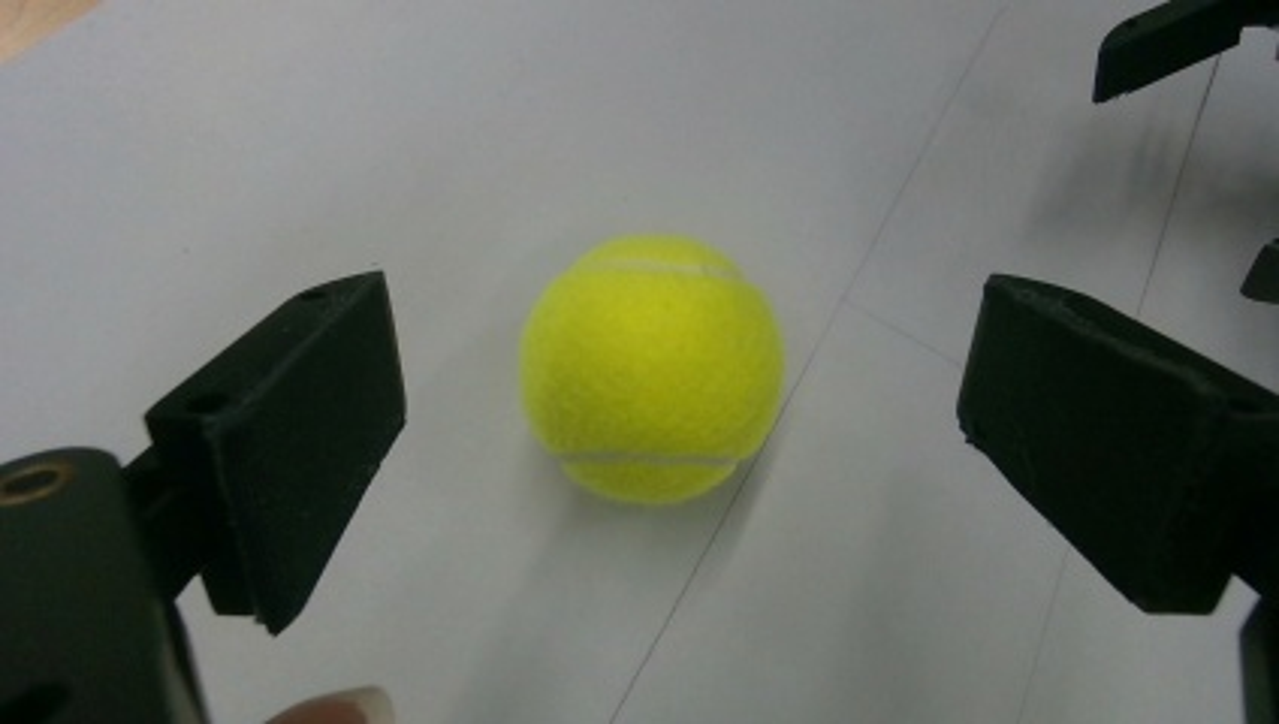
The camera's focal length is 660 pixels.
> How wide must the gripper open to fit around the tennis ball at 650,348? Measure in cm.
5.9 cm
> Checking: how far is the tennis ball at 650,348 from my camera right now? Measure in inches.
5.4 in
